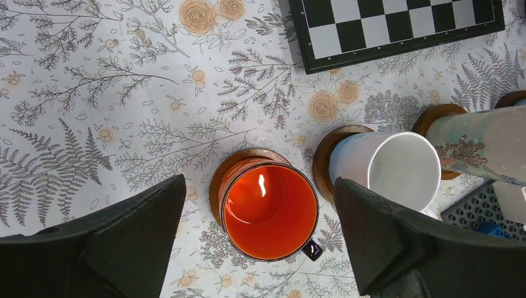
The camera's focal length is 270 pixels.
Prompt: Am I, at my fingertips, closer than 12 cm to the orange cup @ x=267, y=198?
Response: No

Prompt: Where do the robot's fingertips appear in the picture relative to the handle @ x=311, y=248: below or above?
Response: Above

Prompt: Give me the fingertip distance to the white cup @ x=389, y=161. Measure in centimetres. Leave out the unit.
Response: 24.1

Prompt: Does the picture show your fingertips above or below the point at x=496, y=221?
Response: Above

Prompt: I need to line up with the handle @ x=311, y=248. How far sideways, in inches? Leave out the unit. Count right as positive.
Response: +1.9

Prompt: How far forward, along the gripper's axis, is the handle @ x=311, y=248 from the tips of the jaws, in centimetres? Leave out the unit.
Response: 1.2

